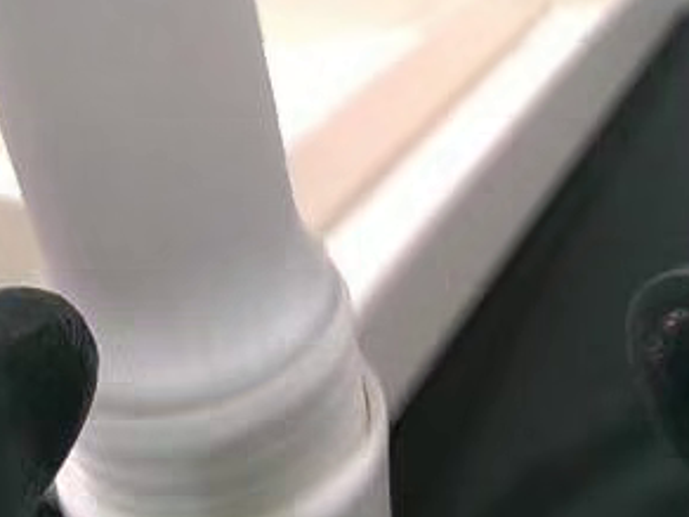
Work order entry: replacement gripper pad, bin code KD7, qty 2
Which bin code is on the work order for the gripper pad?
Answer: The bin code is KD7.
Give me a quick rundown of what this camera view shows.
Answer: It's a close-up of a smooth white column-like object with a ridged lower section. Behind it, a pale diagonal edge separates a bright cream and peach area from a dark one. Dark rounded gripper tips show at the left and right edges.
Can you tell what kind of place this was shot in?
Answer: No, the view is too close and blurry to tell what kind of place it is.
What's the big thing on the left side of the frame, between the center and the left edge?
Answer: It's a smooth white cylindrical object that flares into a ridged, collar-like section lower down.
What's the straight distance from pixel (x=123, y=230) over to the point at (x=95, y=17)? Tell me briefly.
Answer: My estimate is 1.0 in.
